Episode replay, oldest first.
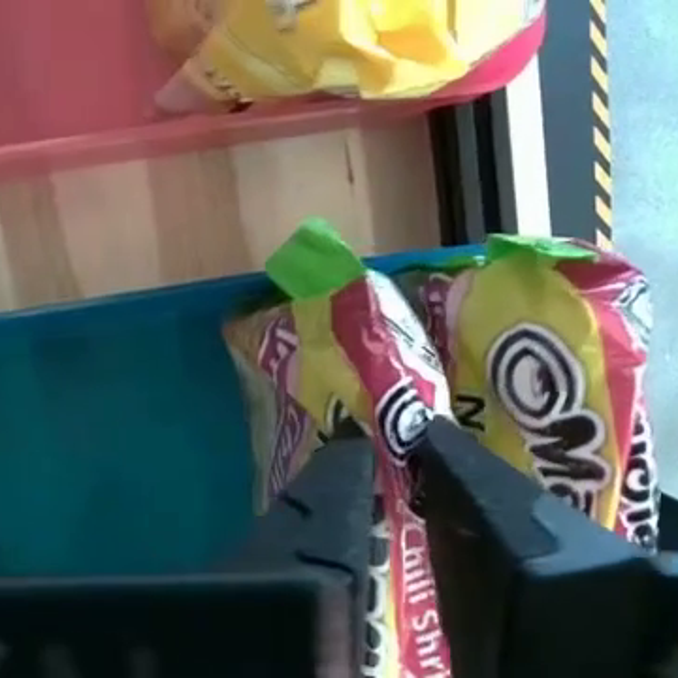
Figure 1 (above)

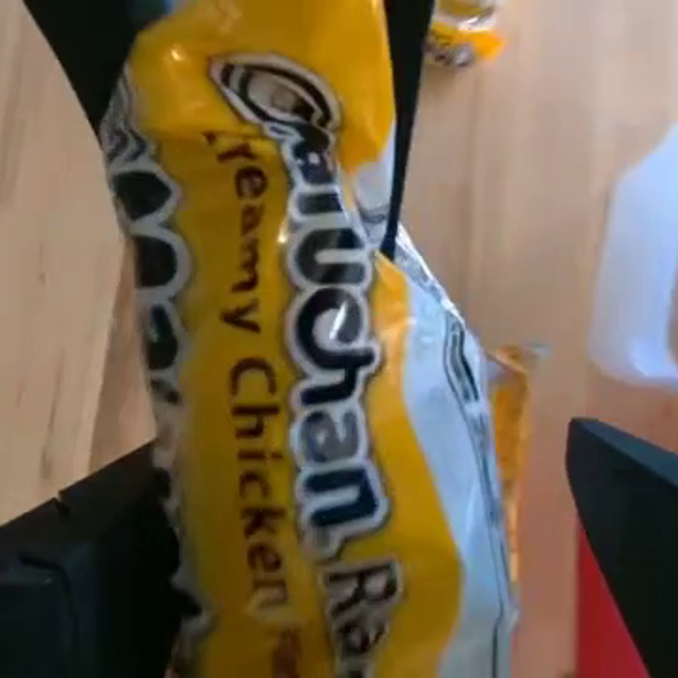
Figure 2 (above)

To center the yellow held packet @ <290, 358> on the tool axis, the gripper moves 16 millimetres to the left and 30 millimetres up.
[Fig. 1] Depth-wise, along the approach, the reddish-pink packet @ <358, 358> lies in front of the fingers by 6 millimetres.
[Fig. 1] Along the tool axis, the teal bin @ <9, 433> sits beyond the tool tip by 68 millimetres.
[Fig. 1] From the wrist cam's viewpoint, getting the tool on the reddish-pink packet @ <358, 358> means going up.
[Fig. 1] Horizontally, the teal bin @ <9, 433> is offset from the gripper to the left.
